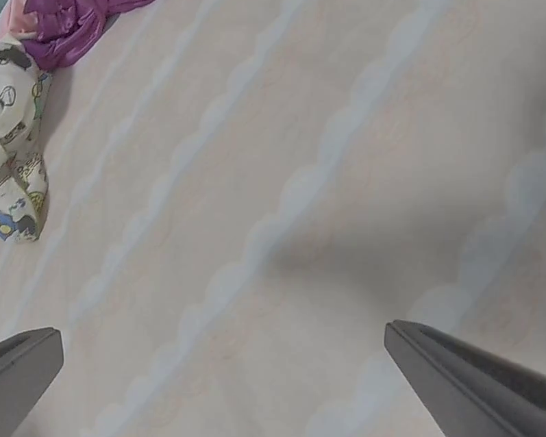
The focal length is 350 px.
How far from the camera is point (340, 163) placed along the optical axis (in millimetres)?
153

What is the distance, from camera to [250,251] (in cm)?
16.8

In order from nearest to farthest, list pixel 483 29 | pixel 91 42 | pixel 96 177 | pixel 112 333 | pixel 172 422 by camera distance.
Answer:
pixel 483 29, pixel 172 422, pixel 112 333, pixel 96 177, pixel 91 42

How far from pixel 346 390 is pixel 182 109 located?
18.0 cm

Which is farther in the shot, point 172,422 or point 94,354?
point 94,354

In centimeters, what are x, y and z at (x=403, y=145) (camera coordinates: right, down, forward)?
(5.3, -2.8, 14.0)

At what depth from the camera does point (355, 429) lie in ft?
0.415

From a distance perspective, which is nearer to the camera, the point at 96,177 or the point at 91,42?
the point at 96,177

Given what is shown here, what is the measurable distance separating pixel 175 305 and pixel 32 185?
215 millimetres

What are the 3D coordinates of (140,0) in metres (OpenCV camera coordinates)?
(-0.120, -0.201, 0.273)

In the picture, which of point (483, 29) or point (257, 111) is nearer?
point (483, 29)

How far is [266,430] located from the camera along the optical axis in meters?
0.143

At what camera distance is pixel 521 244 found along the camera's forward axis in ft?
0.365

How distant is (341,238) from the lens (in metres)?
0.147

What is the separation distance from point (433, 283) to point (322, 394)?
5.9 centimetres

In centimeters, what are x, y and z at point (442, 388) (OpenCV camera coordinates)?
(3.8, 3.8, 7.4)

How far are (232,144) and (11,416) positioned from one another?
0.155 metres

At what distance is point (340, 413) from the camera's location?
131mm

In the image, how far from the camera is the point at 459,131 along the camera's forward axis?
12.9 cm

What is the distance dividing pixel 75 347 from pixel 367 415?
0.194m

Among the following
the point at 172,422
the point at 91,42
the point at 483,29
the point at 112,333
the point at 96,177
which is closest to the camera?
the point at 483,29

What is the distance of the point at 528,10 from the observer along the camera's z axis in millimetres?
117

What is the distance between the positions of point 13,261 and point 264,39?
31.7 centimetres
